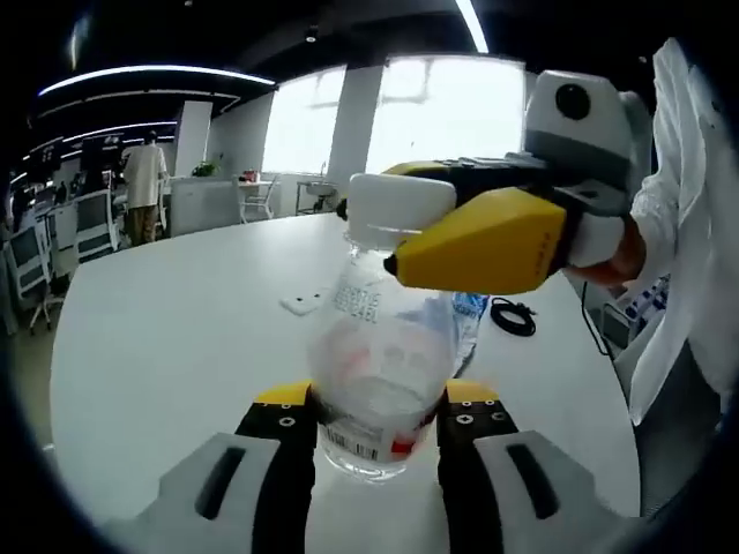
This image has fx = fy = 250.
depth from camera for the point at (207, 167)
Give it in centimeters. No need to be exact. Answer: About 252 cm.
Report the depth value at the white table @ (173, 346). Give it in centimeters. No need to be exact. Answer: Depth: 22 cm.
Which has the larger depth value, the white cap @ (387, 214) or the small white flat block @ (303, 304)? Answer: I'd go with the small white flat block.
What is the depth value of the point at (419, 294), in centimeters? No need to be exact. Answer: Approximately 7 cm.
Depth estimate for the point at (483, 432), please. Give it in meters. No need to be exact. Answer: It's roughly 0.06 m from the lens.
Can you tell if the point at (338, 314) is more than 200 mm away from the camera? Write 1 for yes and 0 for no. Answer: 0
